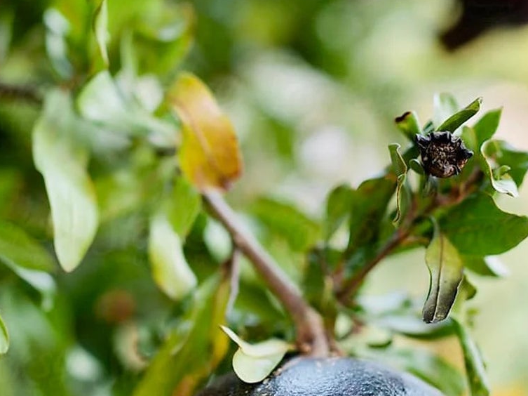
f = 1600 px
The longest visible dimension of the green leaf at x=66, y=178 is 44mm.
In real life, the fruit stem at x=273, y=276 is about 50mm long.
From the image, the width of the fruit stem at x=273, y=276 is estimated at 5mm.
